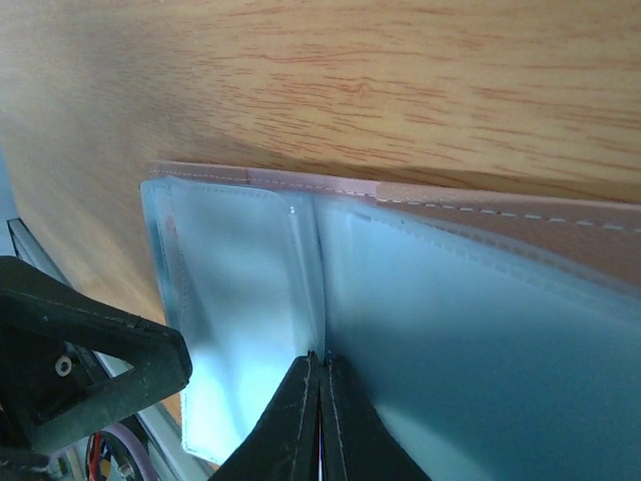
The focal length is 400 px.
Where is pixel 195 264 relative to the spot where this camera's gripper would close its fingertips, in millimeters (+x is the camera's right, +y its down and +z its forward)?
(-36, -26, 19)

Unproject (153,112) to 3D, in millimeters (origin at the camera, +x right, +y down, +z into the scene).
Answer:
(-56, -43, 135)

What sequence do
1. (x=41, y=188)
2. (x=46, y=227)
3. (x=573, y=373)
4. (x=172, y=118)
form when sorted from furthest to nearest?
(x=46, y=227), (x=41, y=188), (x=172, y=118), (x=573, y=373)

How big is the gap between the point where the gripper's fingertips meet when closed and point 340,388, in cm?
2.1

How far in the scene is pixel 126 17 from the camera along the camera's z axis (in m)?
0.132

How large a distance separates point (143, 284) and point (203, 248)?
0.096 m

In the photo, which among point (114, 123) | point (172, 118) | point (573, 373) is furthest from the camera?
point (114, 123)

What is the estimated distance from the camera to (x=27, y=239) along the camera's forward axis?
45.2cm

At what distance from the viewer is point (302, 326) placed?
89 millimetres

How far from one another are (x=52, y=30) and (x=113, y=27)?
0.263 ft

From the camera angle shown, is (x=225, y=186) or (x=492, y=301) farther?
(x=225, y=186)

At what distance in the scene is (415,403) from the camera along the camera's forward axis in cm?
7.6

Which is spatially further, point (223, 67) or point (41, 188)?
point (41, 188)

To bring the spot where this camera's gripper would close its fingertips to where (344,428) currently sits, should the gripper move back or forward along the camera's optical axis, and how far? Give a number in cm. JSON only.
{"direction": "back", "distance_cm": 3.3}

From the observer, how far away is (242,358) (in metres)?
0.110

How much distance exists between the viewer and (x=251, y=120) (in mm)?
97

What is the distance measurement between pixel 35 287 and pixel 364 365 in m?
0.101

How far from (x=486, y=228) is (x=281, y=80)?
0.054 metres

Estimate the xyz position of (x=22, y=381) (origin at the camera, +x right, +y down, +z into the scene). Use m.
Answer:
(-0.092, 0.045, 0.121)

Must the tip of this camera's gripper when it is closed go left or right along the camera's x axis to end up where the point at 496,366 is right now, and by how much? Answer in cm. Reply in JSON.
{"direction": "right", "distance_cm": 2.8}

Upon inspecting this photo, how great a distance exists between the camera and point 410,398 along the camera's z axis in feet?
0.251

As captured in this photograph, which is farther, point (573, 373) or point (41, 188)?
point (41, 188)

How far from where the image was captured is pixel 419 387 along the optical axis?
0.074m

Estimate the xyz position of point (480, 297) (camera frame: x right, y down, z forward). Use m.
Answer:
(0.025, 0.009, 0.061)

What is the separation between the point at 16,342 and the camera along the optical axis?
120 millimetres

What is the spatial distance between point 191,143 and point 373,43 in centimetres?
7.3
